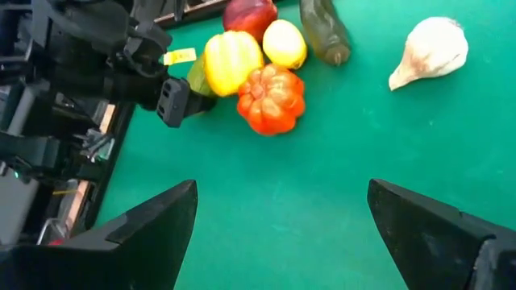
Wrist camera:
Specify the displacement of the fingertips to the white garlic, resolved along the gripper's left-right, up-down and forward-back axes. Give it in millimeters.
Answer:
Right: 130 mm / up: 59 mm / forward: 129 mm
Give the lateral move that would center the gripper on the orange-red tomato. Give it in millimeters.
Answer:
Left: 1 mm
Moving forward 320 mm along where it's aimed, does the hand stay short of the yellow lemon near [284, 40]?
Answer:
No
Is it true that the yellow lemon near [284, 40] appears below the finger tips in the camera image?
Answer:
No
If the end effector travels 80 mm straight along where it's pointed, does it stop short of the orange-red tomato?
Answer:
Yes
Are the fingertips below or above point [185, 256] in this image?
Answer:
Above
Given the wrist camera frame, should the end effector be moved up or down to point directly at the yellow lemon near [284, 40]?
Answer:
Up
